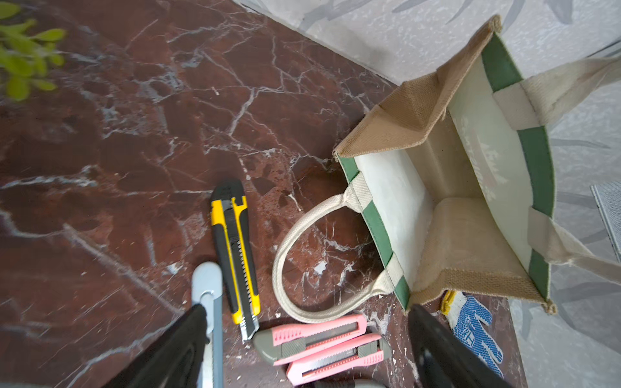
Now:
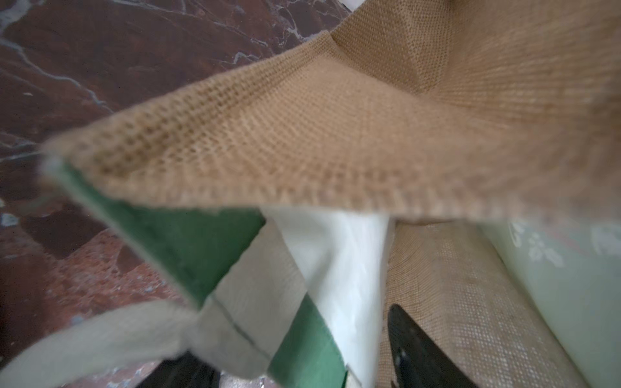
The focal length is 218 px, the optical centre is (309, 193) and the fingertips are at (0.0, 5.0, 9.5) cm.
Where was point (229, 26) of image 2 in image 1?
[318, 96]
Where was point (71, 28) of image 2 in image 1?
[263, 105]
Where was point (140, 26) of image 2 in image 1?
[284, 101]
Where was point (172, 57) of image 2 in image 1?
[296, 113]
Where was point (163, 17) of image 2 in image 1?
[292, 96]
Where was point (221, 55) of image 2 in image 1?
[315, 110]
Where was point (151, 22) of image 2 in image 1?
[288, 99]
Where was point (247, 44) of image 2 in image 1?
[326, 104]
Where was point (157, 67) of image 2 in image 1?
[290, 117]
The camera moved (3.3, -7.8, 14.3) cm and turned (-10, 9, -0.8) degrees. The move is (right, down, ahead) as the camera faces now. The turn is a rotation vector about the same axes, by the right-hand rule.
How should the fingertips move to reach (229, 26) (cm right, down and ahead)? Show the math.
In image 1: (318, 96)
Lens distortion: small
Corrected for the turn = (318, 96) rotated by (10, -9, 0.8) degrees = (285, 45)
Shift in x = 285 - 229 = 56 px
Pixels from centre = 285 - 309 = -24 px
Depth = (focal length · move right - pixels from centre · move ahead) / shift = (218 · 3.3 - (-24) · 14.3) / 56 = (719.4 - (-343.2)) / 56 = 1062.6 / 56 = 19.0 cm
Right of the camera ≈ -6.9 cm
Down from the camera ≈ -13.7 cm
Offset = (right, down, depth) - fingertips = (-6.9, -13.7, 19.0) - (0.0, 5.0, 9.5) = (-6.9, -18.7, 9.5) cm
Is that point where the fingertips would close? no
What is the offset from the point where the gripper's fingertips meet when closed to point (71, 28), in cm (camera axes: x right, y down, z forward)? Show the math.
In image 1: (263, 105)
Lens distortion: small
Corrected for the turn = (263, 105) rotated by (10, -9, 0.8) degrees = (221, 50)
Shift in x = 221 - 71 = 150 px
Pixels from centre = 221 - 309 = -88 px
Depth = (focal length · move right - pixels from centre · move ahead) / shift = (218 · 3.3 - (-88) · 14.3) / 150 = (719.4 - (-1258.4)) / 150 = 1977.8 / 150 = 13.2 cm
Right of the camera ≈ -14.5 cm
Down from the camera ≈ -9.4 cm
Offset = (right, down, depth) - fingertips = (-14.5, -9.4, 13.2) - (0.0, 5.0, 9.5) = (-14.5, -14.4, 3.7) cm
Is that point where the fingertips would close? no
